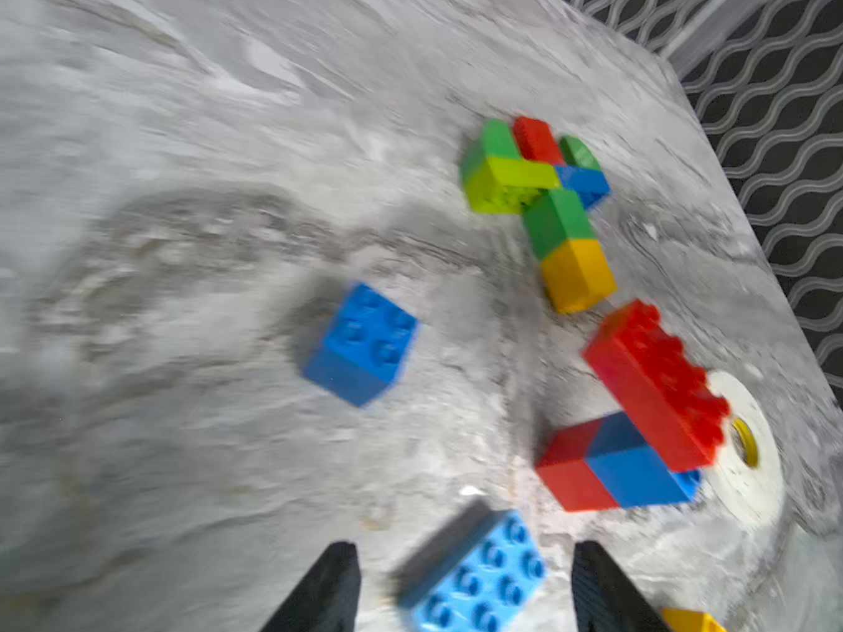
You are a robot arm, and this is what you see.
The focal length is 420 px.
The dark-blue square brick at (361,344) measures 31 millimetres across.
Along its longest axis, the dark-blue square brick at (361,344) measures 45 millimetres.
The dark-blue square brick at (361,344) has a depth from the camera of 162 millimetres.
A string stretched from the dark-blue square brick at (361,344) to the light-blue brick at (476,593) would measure 106 millimetres.
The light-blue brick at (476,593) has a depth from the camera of 170 millimetres.
